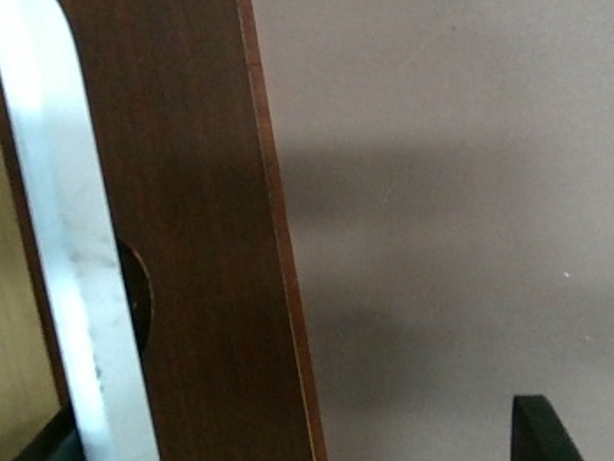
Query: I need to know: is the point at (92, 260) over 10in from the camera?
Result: No.
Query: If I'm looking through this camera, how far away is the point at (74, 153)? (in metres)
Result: 0.122m.
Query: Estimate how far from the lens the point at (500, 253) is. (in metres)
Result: 0.250m.
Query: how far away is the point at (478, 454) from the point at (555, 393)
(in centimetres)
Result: 4.3cm.
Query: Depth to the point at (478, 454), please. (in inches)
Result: 10.8in.
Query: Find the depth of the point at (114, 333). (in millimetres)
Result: 130mm.
